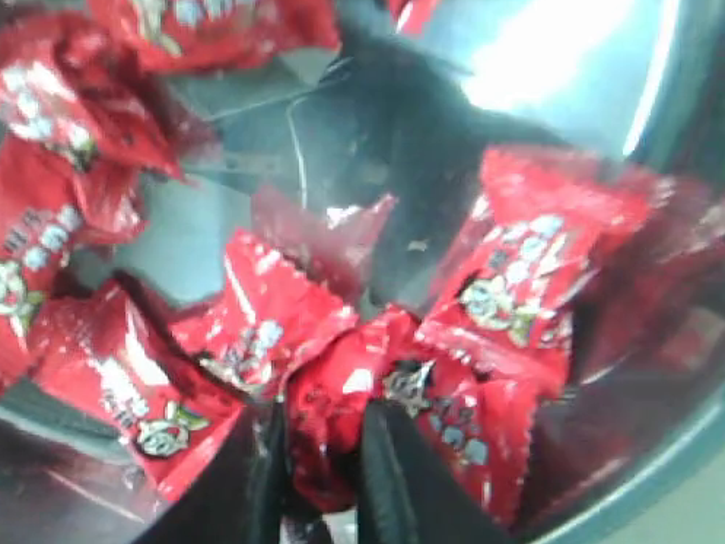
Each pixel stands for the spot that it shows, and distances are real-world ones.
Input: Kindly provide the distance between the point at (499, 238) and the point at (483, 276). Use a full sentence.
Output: Measured in 3D, the distance from the point at (499, 238) to the point at (483, 276) is 8 mm.
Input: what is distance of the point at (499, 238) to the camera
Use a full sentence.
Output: The point at (499, 238) appears at a camera distance of 134 mm.
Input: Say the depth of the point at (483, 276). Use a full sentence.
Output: The camera's distance to the point at (483, 276) comes out to 135 mm.
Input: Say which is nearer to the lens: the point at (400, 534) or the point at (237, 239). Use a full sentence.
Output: Out of the point at (400, 534) and the point at (237, 239), closest to the camera is the point at (400, 534).
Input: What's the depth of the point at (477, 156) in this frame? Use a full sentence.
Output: From the viewpoint of this photo, the point at (477, 156) is 138 mm away.
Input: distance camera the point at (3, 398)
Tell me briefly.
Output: The point at (3, 398) is at a depth of 158 mm.
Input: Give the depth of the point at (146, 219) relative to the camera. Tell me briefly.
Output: The depth of the point at (146, 219) is 145 mm.
